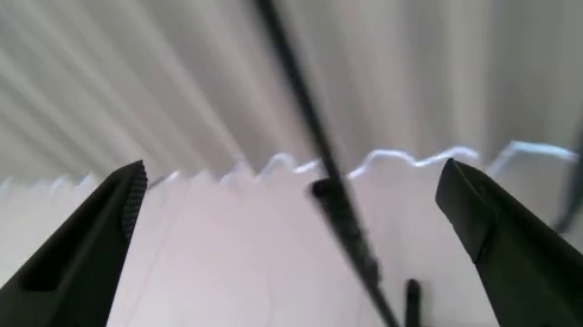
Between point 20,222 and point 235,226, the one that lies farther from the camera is point 20,222.
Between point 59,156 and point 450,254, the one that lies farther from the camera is point 59,156.
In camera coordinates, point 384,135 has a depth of 1.26 m.
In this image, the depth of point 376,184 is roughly 1.29 m.
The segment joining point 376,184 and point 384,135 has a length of 0.16 m.
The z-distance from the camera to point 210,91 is 1.19 m.
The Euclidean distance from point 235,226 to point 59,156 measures 0.98 m.
